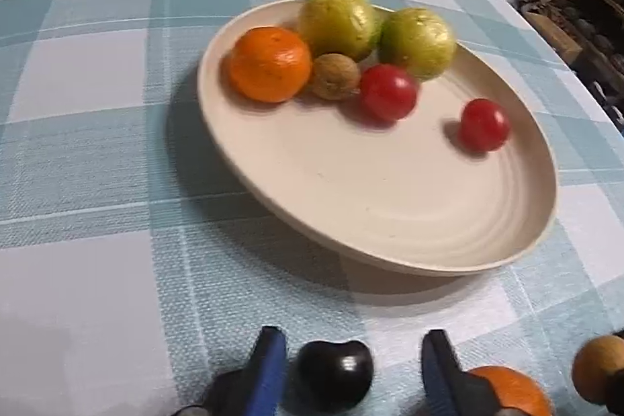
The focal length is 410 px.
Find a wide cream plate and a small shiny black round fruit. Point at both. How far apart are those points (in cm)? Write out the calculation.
Wide cream plate: pixel (297, 173), depth ≈ 18.2 cm
Small shiny black round fruit: pixel (334, 374), depth ≈ 12.2 cm
Offset in the image plane ≈ 7.2 cm
Depth offset = 18.2 - 12.2 = 6.0 cm
Distance = sqrt(offset in the image plane^2 + depth offset^2) = sqrt(7.2^2 + 6.0^2) = 9.4 cm
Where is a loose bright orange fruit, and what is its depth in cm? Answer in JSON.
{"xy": [514, 393], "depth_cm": 12.3}
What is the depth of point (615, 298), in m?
0.217
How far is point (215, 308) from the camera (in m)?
0.141
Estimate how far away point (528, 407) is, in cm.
12.1
